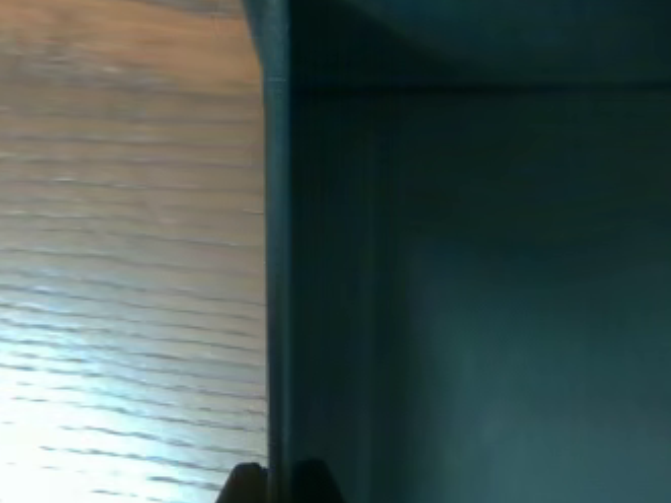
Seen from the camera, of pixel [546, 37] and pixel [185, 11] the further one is pixel [185, 11].
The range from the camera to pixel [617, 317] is 151 millimetres.
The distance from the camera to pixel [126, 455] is 153 millimetres.
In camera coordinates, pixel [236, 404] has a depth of 153 millimetres.
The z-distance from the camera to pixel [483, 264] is 149 millimetres.
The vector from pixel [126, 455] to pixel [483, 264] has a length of 95 millimetres.
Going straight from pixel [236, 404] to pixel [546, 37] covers 101 millimetres.
